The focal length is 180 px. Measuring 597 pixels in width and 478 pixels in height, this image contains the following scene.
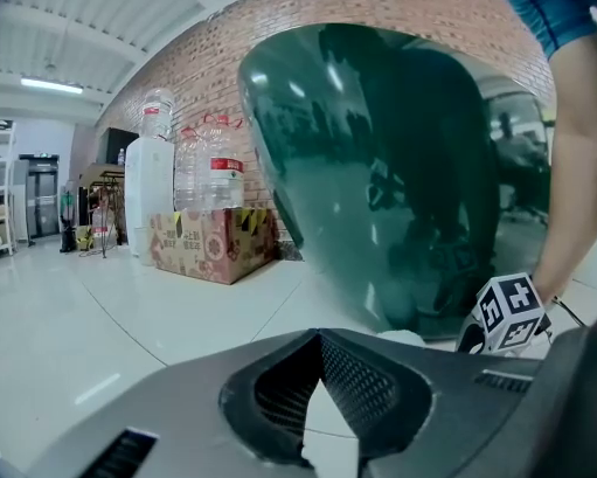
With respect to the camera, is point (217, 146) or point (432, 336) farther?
point (217, 146)

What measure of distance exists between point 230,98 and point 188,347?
1.423 metres

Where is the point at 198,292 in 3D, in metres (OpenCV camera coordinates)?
(-0.382, 0.202, 0.612)

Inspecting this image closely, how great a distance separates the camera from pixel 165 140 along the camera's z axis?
1.108 meters

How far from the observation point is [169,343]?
337mm

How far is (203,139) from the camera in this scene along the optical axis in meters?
0.841

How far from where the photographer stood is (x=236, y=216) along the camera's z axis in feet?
2.329

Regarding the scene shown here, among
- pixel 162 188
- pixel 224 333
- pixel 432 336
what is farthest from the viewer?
pixel 162 188

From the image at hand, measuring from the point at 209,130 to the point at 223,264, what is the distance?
2.380ft

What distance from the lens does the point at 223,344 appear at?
1.149 feet

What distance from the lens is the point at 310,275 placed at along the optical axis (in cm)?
75.4

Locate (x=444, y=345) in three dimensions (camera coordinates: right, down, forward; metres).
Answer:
(0.313, 0.236, 0.276)

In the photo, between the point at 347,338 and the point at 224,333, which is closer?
the point at 347,338

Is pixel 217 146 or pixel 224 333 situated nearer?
pixel 224 333

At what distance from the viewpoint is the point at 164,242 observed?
0.804 meters

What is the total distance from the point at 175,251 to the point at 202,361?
90.1 centimetres

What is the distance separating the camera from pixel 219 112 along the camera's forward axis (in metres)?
1.063

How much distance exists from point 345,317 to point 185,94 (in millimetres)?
2000

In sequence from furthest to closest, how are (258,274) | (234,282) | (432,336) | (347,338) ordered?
(258,274)
(234,282)
(432,336)
(347,338)

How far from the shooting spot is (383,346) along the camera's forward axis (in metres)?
0.078

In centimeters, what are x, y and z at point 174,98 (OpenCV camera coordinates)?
(-118.1, -129.1, 120.6)

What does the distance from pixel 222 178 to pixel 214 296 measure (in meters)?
0.527

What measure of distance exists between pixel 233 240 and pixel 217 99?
1.138 metres
